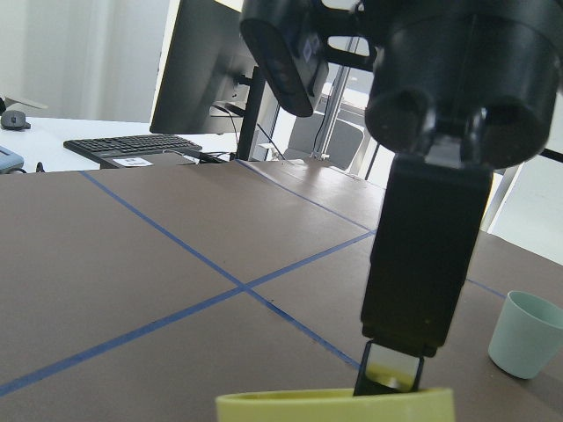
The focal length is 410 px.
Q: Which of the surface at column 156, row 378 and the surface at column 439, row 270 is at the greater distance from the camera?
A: The surface at column 156, row 378 sits farther back.
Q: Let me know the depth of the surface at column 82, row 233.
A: It's roughly 0.526 meters from the lens.
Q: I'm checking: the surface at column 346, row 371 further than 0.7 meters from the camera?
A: no
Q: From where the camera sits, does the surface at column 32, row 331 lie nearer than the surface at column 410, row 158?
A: no
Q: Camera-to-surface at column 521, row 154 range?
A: Approximately 0.155 meters.
